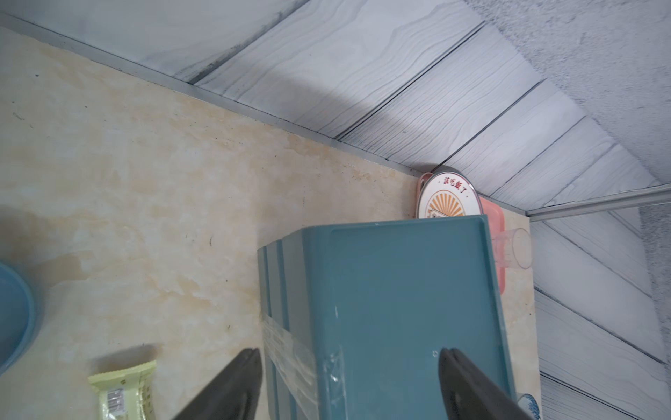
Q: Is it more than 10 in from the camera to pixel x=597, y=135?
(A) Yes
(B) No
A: A
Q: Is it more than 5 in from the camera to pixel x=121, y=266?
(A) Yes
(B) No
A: A
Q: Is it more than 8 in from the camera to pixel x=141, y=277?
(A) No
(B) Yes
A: B
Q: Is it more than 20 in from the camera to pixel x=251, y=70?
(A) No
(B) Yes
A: A
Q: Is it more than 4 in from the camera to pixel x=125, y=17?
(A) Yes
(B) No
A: A
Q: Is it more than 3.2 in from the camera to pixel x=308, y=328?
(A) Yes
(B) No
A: A
